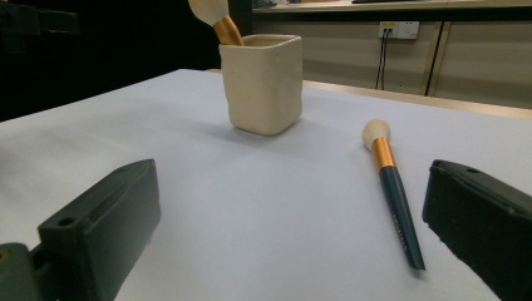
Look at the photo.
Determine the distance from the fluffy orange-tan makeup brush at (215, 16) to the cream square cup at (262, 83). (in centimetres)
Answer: It's about 9.0 cm.
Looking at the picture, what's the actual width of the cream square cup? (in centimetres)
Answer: Maybe 9.7 cm.
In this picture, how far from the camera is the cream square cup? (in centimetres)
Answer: That's 30.2 cm.
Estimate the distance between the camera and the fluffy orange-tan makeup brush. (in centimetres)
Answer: 30.0 cm or so.
